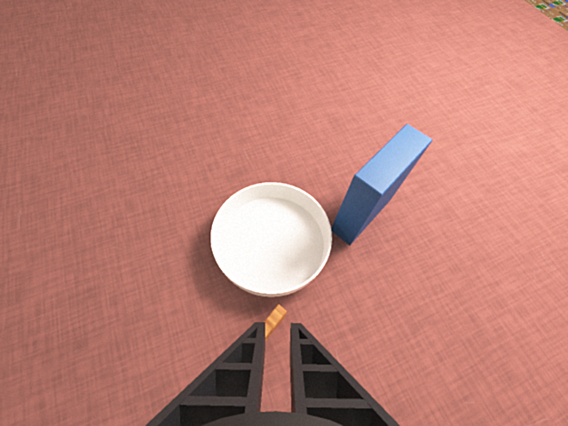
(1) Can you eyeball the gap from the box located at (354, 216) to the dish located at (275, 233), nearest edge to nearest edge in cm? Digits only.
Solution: 0.7
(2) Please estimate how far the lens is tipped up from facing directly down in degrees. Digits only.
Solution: 28
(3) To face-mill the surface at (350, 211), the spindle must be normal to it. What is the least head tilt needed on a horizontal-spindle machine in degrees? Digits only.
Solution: 0
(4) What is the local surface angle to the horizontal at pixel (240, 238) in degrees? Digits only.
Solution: 0
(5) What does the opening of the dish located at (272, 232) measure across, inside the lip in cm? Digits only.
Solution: 11.2
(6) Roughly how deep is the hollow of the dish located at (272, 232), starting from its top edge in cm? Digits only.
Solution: 2.4
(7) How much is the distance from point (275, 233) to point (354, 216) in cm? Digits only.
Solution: 8.6
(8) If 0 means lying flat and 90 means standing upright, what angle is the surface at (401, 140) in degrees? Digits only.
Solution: 0
